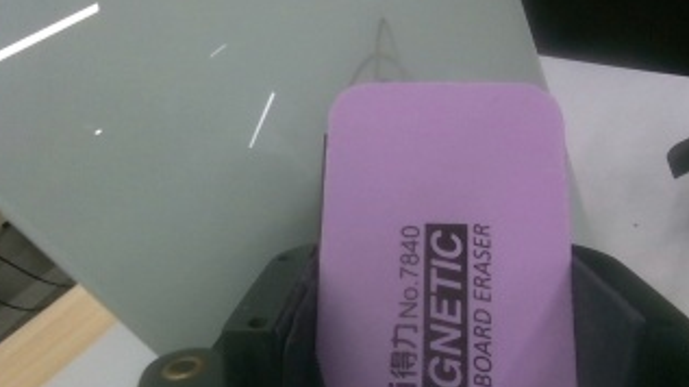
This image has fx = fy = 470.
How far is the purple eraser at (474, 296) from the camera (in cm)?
8.1
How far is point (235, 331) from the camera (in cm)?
6.6
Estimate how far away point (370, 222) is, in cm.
8.3
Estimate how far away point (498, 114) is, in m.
0.087
